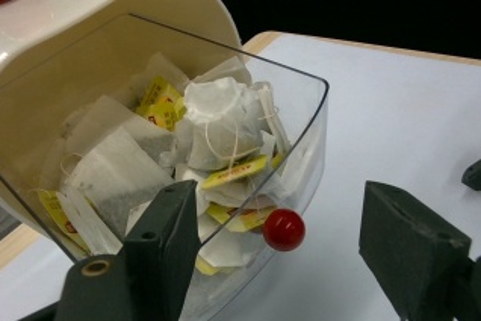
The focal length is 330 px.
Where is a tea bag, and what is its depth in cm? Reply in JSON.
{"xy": [118, 177], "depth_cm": 16.6}
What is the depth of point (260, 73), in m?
0.172
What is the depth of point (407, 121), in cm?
33.7
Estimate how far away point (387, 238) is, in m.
0.087
